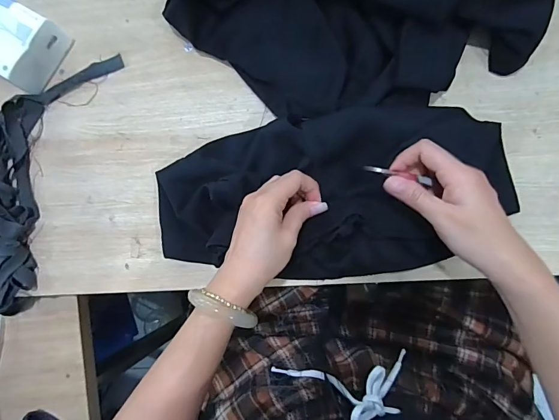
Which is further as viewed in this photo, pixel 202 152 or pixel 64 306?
pixel 64 306

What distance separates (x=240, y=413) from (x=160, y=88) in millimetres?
389

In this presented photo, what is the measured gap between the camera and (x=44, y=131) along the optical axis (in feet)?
1.537

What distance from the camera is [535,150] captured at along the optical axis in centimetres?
43.0

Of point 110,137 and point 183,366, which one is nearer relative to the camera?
point 183,366

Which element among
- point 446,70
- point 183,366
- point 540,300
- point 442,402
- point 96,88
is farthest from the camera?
point 96,88

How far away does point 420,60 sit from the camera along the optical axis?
1.340 feet

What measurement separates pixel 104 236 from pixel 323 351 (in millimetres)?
293

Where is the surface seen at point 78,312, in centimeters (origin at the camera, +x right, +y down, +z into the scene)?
(-26.5, 13.5, 49.0)

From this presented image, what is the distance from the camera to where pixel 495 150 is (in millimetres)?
419

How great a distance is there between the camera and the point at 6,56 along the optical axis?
424 mm

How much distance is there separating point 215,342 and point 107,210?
0.229 metres

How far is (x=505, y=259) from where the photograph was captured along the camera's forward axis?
0.945 ft

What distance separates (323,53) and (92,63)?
0.292 meters

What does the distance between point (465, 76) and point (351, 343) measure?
0.338 m

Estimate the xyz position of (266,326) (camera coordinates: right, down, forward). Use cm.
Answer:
(-1.6, 14.1, 45.3)

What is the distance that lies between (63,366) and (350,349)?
0.370 metres

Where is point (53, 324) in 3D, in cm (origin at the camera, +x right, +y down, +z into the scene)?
(-29.5, 15.0, 48.6)

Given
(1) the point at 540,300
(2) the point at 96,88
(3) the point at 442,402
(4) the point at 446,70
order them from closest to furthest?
1. (1) the point at 540,300
2. (3) the point at 442,402
3. (4) the point at 446,70
4. (2) the point at 96,88

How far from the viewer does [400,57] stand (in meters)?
0.404

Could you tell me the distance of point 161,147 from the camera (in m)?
0.455

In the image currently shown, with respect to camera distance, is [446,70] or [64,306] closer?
[446,70]

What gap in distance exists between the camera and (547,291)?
279 mm
